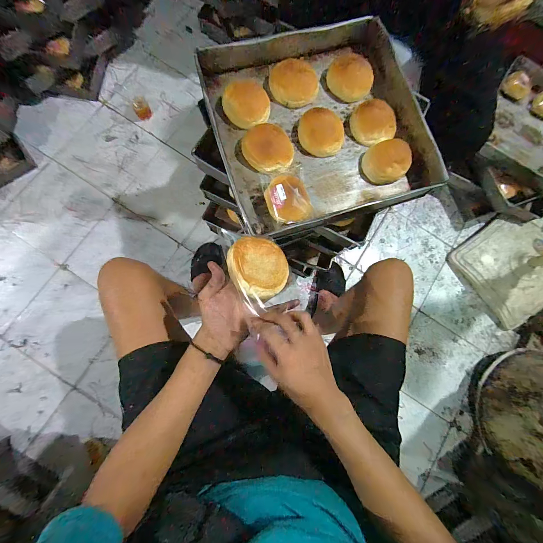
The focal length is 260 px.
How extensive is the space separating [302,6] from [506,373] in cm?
146.9

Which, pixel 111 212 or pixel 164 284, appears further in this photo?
pixel 111 212

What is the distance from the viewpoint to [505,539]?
0.837 metres

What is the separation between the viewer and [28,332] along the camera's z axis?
3.160 ft

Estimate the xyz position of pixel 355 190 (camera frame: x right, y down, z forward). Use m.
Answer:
(0.184, -0.177, 0.574)

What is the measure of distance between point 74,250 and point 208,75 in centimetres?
84.5

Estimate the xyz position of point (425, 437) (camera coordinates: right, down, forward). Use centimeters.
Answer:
(59.4, 64.1, 101.4)

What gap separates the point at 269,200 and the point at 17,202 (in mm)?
1161

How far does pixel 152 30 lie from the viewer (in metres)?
1.210

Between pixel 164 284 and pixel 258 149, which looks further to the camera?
pixel 164 284

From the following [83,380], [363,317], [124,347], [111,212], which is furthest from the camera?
[111,212]

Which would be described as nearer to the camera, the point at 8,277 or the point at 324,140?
the point at 324,140

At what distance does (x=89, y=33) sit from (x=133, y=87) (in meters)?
0.245

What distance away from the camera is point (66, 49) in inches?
41.41

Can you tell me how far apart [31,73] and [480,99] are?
164.2cm

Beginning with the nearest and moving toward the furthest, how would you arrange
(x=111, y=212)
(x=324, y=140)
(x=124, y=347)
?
1. (x=124, y=347)
2. (x=324, y=140)
3. (x=111, y=212)

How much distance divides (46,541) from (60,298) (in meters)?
0.960

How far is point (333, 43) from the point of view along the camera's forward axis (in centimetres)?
61.1

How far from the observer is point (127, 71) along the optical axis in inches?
47.74

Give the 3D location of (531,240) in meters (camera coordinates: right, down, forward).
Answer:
(1.074, -0.128, 1.085)

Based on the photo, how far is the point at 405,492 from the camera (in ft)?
1.059

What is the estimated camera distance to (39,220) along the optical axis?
1.051 metres

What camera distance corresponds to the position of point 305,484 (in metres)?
0.366
